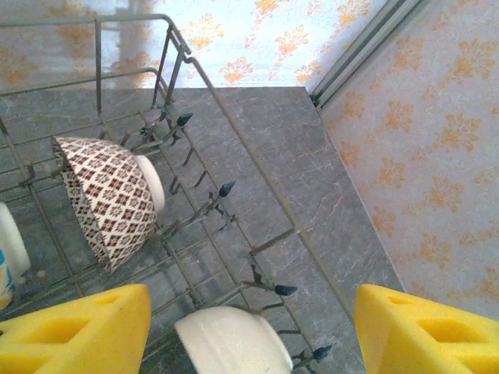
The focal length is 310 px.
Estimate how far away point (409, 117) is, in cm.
48.0
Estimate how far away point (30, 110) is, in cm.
35.3
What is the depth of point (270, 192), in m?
0.441
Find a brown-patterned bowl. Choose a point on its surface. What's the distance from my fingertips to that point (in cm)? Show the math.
Where the fingertips would meet: at (253, 299), depth ≈ 9.3 cm
Brown-patterned bowl: at (113, 185), depth ≈ 20.7 cm
Ahead = object depth − fingertip depth = 20.7 − 9.3 = 11.4 cm
Right of the fingertips ≈ -9.5 cm
Down from the fingertips ≈ -3.5 cm
Total distance = √(ahead² + right² + down²) = √(11.4² + (-9.5)² + (-3.5)²) = 15.2 cm
